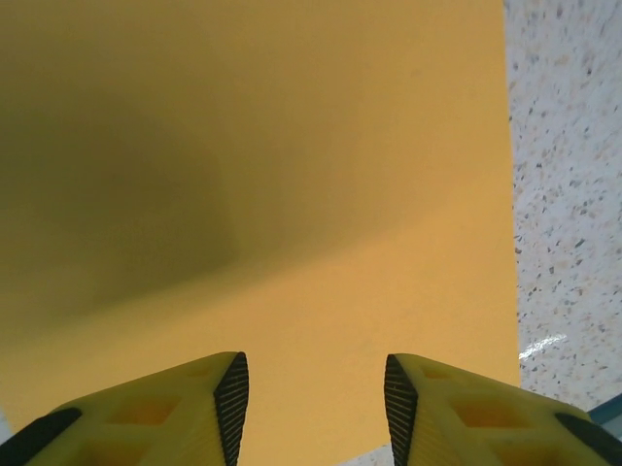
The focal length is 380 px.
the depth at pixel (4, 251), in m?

0.110 m.

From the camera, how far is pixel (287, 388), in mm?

146 mm.

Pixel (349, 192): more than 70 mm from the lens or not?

Yep.

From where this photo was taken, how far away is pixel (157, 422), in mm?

71 mm.

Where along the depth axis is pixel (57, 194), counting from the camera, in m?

0.110 m.

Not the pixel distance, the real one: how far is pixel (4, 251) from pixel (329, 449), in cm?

13.9 cm.

